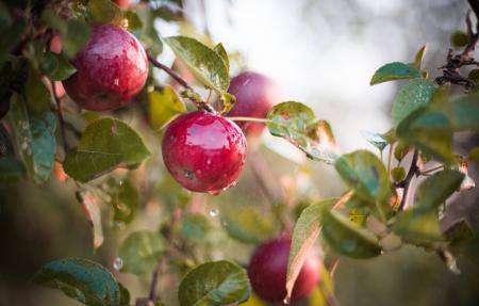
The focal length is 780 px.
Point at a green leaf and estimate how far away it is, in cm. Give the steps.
Location: (304, 239)
Endpoints: (287, 293), (320, 200)
Apparent size = sqrt((320 - 287)^2 + (293 - 200)^2) = 99 px
Physical size: about 7.3 cm
Depth = focal length * physical size / apparent size = 780 * 7.3 / 99 = 57.5 cm
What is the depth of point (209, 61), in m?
0.60
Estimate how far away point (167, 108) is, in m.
0.71
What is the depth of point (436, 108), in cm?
46.4
